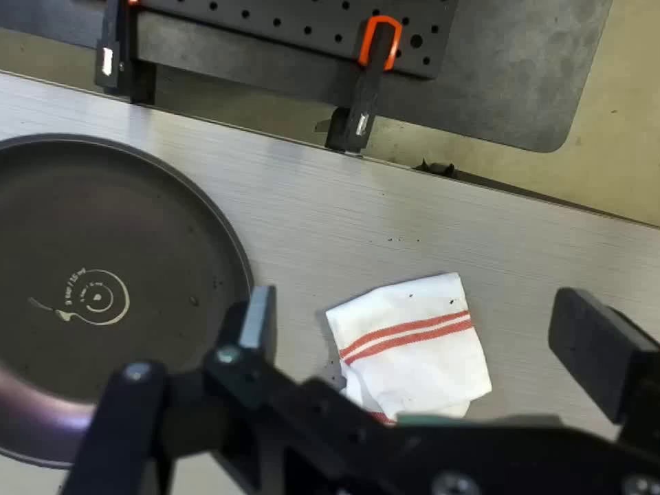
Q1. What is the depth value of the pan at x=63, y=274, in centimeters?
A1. It's 48 cm away.

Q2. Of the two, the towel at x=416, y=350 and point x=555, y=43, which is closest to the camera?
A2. Point x=555, y=43 sits closer.

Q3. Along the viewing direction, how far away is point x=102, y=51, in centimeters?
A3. It's 37 cm away.

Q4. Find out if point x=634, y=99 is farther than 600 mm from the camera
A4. Yes.

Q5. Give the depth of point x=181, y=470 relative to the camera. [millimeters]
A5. Close to 558 mm.

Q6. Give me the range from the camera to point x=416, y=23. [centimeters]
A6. Around 42 cm.

